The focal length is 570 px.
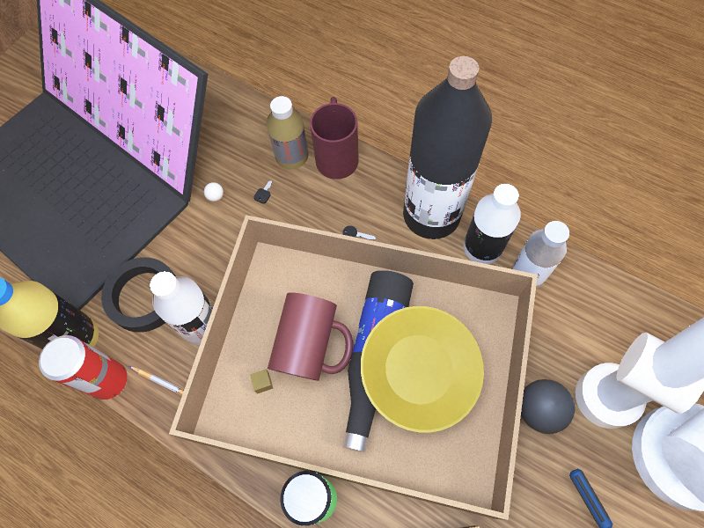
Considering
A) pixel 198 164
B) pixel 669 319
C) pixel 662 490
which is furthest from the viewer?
pixel 198 164

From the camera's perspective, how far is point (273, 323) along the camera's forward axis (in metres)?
0.795

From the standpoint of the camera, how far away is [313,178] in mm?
891

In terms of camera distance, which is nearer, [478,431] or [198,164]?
[478,431]

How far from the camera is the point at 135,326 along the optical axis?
0.776 meters

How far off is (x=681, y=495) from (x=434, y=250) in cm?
43.1

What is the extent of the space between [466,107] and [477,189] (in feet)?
4.045

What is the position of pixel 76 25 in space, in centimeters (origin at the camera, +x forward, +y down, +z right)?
(83.0, -35.1, -40.5)

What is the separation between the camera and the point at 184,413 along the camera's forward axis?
2.260 ft

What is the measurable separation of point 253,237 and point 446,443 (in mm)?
389

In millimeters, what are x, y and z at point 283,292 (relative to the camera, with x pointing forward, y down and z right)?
(813, 41, -98)

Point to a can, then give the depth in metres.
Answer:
(308, 498), 0.583 metres

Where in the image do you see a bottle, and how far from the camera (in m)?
[543,251], 0.712 m

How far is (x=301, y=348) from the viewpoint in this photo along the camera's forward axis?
684 millimetres

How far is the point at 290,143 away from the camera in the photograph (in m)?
0.835

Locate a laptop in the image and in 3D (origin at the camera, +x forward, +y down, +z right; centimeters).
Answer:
(97, 149), at (90.8, -18.4, -40.9)

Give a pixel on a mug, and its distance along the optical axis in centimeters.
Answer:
[335,152], 82.2 centimeters

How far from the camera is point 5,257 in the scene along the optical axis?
0.849m

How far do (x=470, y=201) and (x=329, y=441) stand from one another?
41.0 cm

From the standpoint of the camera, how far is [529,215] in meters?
1.760

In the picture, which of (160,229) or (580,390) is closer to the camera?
(580,390)
